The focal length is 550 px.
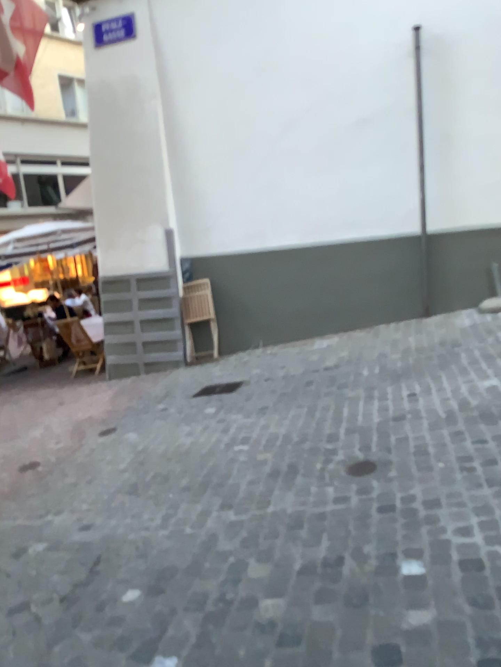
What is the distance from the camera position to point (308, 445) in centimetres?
358

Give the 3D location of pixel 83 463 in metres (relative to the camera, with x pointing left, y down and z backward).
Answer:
(1.29, 1.07, -4.30)

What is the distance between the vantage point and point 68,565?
111 inches

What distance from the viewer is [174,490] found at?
339 cm

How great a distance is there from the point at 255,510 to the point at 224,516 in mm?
170

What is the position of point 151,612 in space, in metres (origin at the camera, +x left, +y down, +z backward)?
(0.40, 1.16, -2.24)

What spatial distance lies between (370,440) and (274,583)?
136 centimetres

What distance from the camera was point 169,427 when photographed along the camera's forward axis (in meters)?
4.70

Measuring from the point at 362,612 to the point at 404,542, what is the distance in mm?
439

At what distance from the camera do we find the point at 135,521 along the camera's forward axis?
311 centimetres

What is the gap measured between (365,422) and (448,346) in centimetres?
151

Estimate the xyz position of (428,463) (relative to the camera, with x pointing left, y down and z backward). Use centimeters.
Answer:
(-94, 73, -291)

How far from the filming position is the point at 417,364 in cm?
459

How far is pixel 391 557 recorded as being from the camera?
2236 mm

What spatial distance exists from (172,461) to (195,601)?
5.49ft

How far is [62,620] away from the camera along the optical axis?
91.2 inches

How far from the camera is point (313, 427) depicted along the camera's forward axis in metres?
3.89
